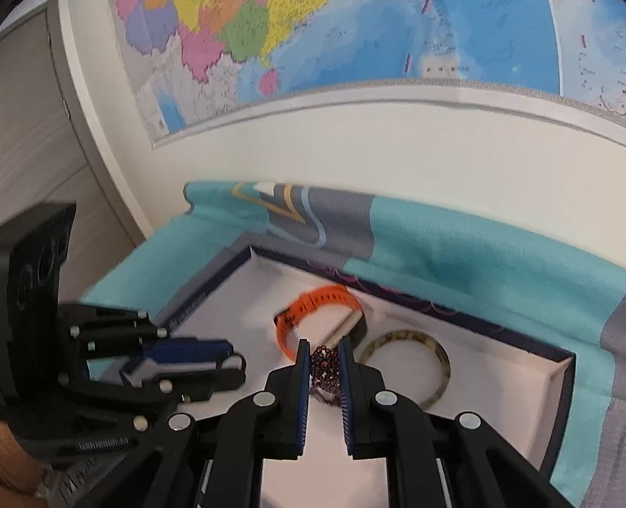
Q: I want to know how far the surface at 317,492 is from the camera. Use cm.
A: 11.2 cm
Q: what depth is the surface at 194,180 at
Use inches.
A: 21.0 in
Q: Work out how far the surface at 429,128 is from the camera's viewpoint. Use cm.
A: 19.0 cm
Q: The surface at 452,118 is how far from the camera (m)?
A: 0.172 m
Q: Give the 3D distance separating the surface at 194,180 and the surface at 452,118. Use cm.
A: 51.1 cm
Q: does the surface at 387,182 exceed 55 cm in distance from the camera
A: no
